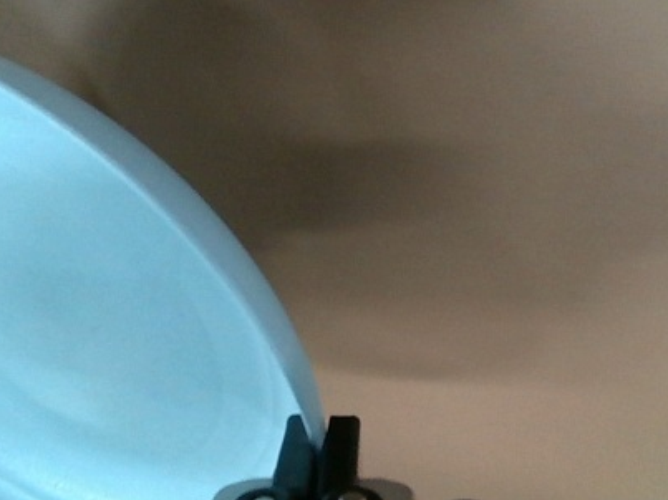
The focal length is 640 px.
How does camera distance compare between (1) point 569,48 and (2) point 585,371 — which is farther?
(2) point 585,371

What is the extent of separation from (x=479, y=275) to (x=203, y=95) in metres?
0.126

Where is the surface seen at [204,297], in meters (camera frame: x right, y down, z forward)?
(-0.032, 0.012, 0.165)

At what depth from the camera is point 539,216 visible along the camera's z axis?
8.98 inches

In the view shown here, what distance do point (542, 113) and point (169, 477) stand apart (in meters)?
0.166

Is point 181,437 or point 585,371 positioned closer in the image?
point 181,437

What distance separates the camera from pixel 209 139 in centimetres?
24.5

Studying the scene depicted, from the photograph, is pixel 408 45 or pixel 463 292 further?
pixel 463 292

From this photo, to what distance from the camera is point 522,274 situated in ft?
0.810

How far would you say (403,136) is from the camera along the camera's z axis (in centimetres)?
22.2

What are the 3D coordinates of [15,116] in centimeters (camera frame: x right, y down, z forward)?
(-7.3, -3.1, 14.9)

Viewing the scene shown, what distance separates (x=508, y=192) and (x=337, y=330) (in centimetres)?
10.9

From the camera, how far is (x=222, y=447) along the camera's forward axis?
195mm

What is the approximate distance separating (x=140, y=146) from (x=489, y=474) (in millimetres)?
276

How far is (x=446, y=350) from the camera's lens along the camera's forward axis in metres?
0.286

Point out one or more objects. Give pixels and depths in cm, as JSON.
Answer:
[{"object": "blue plate", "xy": [17, 328], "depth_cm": 20.0}]

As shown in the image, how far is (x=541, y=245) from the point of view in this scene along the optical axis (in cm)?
23.6

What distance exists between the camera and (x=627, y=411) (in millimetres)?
280
